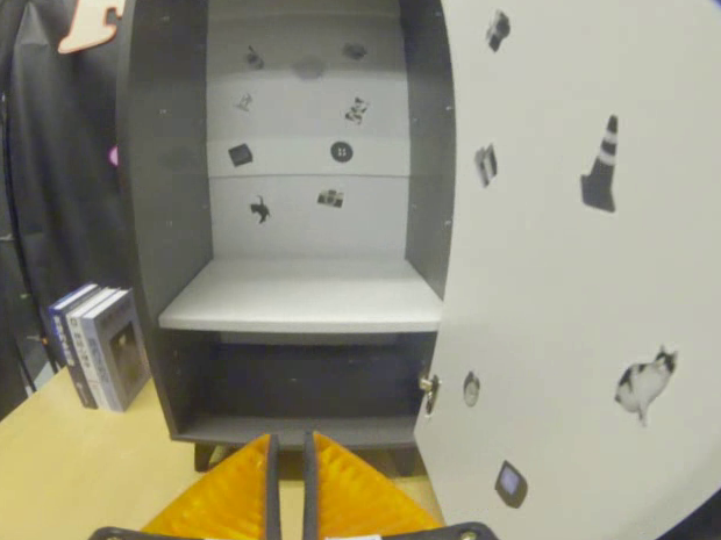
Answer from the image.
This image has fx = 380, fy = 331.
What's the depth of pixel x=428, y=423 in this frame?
406 millimeters
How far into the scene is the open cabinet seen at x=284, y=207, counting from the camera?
620 millimeters
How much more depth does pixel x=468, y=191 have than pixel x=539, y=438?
120 millimeters
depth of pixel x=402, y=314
418 millimeters
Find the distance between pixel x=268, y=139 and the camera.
585 millimeters
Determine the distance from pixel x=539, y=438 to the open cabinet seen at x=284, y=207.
538 millimeters
